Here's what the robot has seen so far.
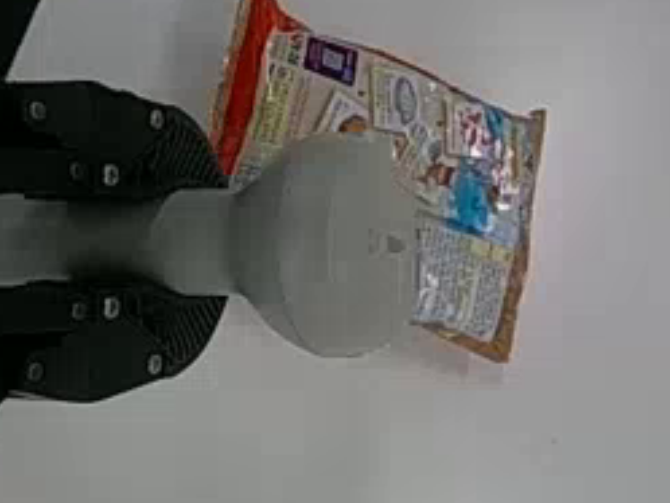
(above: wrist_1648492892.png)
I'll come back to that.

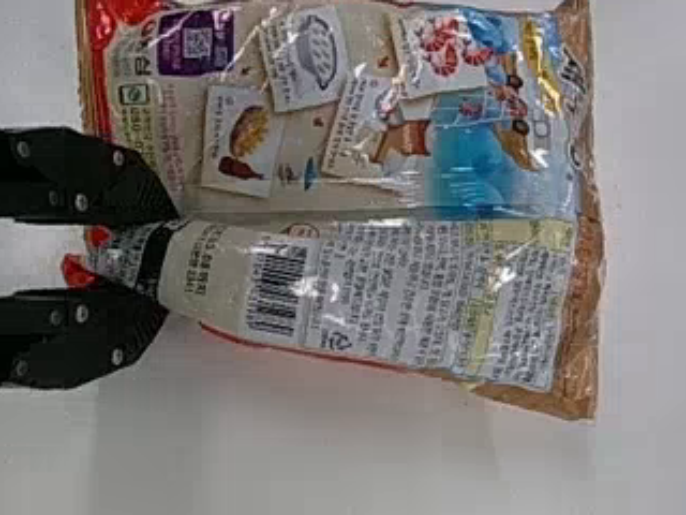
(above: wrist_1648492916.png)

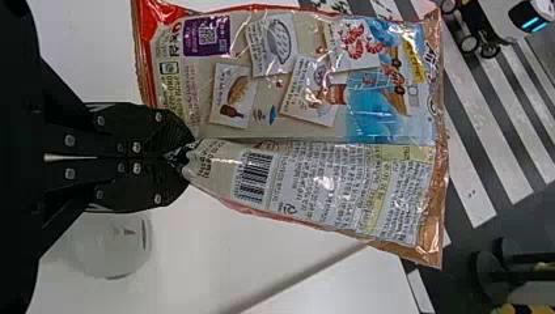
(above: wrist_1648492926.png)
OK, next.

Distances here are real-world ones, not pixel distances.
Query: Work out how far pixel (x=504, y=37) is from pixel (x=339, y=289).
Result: Just about 356.1 centimeters.
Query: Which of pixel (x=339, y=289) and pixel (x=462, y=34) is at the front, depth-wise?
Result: Pixel (x=339, y=289) is closer.
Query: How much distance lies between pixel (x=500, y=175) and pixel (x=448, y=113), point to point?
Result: Just about 73.2 centimeters.
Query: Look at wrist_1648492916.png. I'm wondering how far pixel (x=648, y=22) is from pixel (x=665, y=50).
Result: approx 2.7 centimeters
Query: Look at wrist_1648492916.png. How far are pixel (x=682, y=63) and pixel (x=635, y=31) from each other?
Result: Around 4.2 centimeters.
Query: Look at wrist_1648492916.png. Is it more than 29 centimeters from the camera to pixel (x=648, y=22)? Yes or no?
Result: Yes
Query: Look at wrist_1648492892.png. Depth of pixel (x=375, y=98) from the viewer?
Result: Roughly 33.0 centimeters.
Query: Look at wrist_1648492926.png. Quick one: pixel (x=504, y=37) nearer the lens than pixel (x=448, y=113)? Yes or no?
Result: No
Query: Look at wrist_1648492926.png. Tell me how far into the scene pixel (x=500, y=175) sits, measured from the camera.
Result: Approximately 243.6 centimeters.
